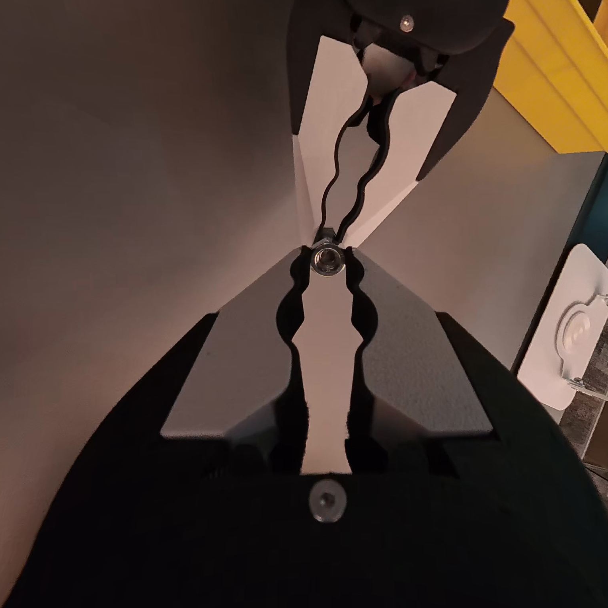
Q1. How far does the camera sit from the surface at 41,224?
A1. 201 millimetres.

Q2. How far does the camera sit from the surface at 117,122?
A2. 200 millimetres.

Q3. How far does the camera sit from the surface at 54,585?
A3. 52 millimetres.

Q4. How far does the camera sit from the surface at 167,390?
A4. 77 millimetres.

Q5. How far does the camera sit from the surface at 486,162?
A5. 316 millimetres.

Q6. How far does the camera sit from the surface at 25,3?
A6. 173 millimetres.

